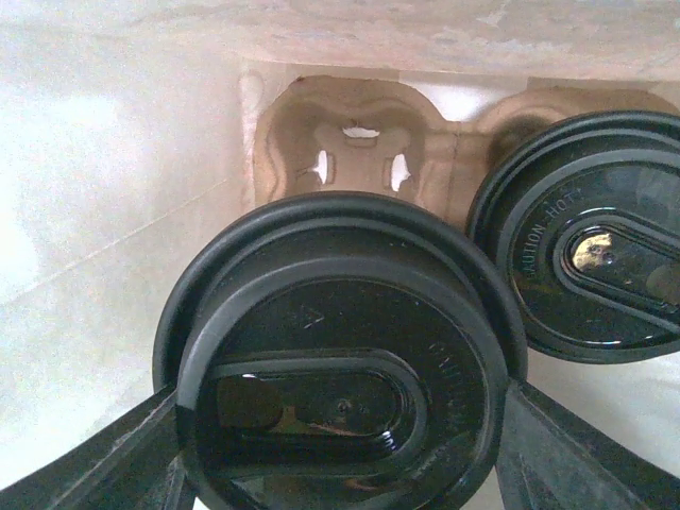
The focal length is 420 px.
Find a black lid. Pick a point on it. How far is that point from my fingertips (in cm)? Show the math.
Where the fingertips would meet: at (347, 401), depth ≈ 9.6 cm
Black lid: at (334, 339), depth ≈ 8.3 cm
Forward = object depth − fingertip depth = 8.3 − 9.6 = -1.3 cm
Right of the fingertips ≈ -0.3 cm
Down from the fingertips ≈ -1.7 cm
Distance = √(forward² + right² + down²) = √((-1.3)² + (-0.3)² + (-1.7)²) = 2.2 cm
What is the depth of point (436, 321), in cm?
8.1
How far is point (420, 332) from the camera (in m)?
0.082
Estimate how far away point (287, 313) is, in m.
0.081
